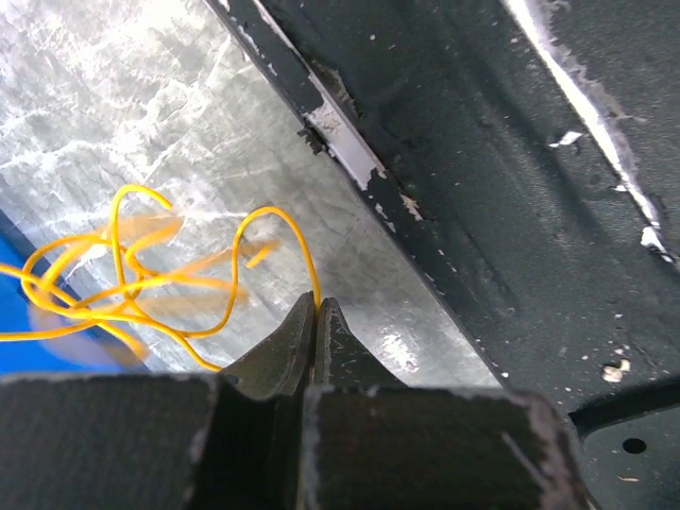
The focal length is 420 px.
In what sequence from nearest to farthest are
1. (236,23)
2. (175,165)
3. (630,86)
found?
1. (630,86)
2. (236,23)
3. (175,165)

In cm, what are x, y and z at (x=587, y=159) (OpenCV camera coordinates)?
(6.5, -2.6, 10.8)

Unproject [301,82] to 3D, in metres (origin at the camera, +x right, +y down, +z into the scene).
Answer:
(-0.012, -0.054, 0.128)

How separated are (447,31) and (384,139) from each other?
0.109ft

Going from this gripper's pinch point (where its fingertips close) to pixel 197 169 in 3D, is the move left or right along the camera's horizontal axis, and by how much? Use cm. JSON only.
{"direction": "left", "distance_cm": 4.6}

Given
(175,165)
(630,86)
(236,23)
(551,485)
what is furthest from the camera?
(175,165)

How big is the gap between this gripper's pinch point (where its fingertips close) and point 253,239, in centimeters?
3.7

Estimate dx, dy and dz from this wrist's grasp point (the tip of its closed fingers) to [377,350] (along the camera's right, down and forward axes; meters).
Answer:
(0.021, 0.017, 0.008)

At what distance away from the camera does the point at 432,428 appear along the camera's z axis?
0.105 feet

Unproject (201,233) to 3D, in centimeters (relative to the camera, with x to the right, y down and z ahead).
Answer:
(-5.4, -1.0, 16.4)

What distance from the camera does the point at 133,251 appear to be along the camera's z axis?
18.0 cm

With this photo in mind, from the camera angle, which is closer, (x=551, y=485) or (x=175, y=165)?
(x=551, y=485)

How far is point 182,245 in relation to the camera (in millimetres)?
170

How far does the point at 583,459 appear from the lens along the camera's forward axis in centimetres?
13.8

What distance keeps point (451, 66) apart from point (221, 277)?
11.4 cm

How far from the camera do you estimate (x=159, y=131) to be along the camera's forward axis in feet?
0.50

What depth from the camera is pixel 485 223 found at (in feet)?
0.41

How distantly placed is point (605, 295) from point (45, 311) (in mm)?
226

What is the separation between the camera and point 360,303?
0.498 feet

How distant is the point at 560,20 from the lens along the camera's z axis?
0.322 feet

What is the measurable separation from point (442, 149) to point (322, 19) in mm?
51

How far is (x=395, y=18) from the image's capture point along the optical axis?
11.2cm

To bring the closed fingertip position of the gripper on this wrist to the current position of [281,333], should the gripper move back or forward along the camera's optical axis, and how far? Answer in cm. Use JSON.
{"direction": "back", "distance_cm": 4.3}

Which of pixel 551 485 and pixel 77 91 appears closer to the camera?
pixel 551 485

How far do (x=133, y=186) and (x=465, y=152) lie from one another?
0.419 ft

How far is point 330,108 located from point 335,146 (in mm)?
11
